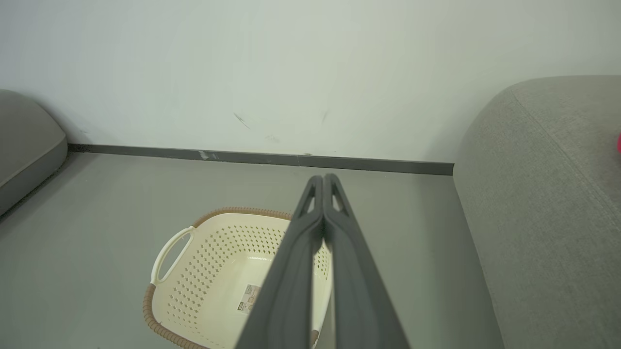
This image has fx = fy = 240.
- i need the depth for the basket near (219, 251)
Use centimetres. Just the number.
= 50.2
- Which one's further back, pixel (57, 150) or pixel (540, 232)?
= pixel (57, 150)
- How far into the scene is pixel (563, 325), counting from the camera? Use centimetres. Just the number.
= 21.3
